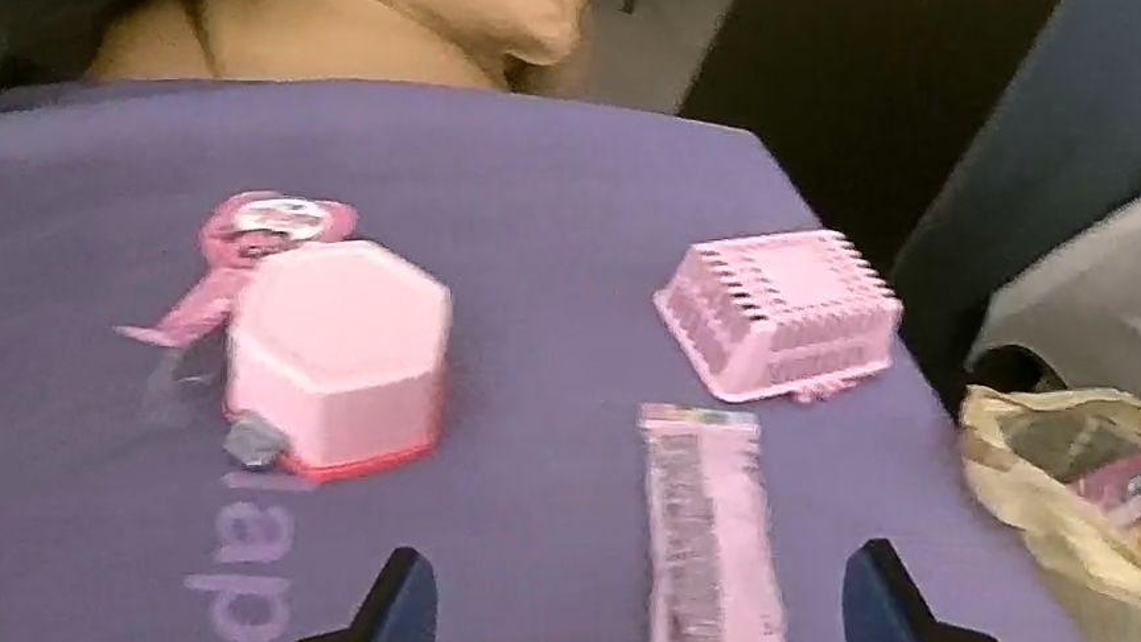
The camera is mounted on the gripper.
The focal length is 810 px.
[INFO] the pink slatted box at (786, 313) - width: 2.4 in
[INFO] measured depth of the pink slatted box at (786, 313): 10.8 in
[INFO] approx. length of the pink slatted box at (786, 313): 3.4 in
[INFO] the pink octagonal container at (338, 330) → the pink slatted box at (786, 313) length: 5.8 in
